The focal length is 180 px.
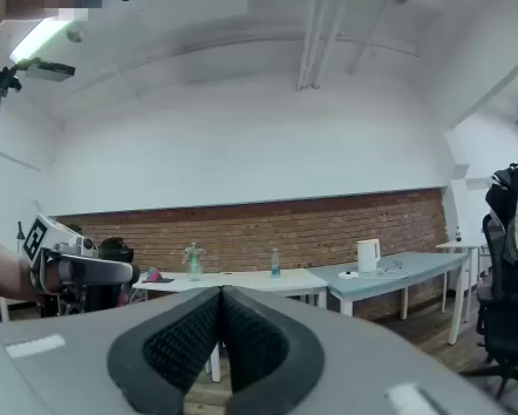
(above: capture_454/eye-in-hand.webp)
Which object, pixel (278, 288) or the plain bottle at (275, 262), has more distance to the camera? plain bottle at (275, 262)
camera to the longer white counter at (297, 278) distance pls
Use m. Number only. 1.30
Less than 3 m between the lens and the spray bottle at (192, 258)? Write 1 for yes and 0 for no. 1
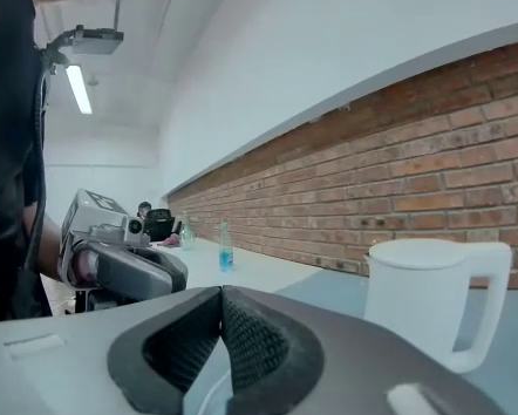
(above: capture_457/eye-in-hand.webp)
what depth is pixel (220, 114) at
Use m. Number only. 1.19
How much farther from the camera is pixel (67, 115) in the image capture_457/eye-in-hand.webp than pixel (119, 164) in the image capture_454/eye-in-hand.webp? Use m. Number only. 0.32
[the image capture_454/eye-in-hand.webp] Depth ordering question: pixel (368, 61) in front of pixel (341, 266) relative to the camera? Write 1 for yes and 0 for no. 0
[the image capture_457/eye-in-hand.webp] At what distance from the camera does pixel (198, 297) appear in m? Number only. 0.09
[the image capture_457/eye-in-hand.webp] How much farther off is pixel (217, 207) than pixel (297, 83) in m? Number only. 0.90
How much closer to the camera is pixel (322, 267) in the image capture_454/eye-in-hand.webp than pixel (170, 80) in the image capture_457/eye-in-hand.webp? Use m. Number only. 0.46
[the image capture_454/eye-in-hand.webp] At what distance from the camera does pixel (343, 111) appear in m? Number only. 1.87
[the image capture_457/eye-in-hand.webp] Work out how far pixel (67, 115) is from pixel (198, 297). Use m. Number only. 4.50
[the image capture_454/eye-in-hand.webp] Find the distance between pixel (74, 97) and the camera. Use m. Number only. 1.42
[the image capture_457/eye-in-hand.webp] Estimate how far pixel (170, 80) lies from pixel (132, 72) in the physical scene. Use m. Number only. 0.57
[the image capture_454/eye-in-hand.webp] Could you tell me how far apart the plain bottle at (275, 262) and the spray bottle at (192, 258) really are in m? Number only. 0.65
